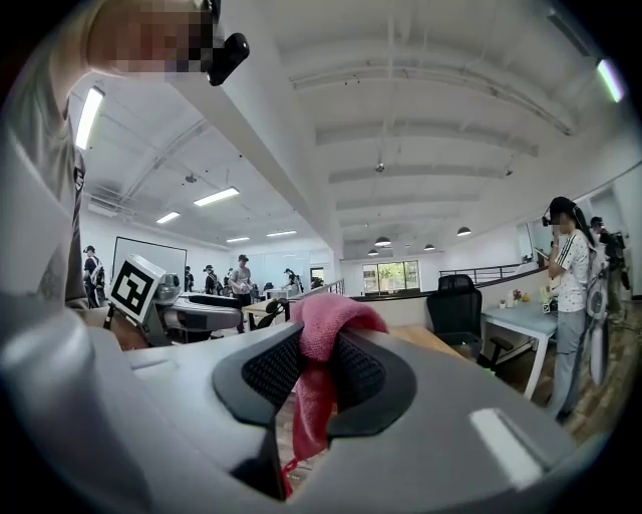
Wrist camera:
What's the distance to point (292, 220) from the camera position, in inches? Estimated at 240in.
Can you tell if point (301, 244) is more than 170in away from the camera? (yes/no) yes
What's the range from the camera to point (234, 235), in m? Close to 6.40m.
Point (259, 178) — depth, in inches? The depth is 135in.
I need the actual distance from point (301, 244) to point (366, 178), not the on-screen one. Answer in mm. Straight line: 3900mm.
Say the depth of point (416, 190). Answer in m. Roughly 4.20m.
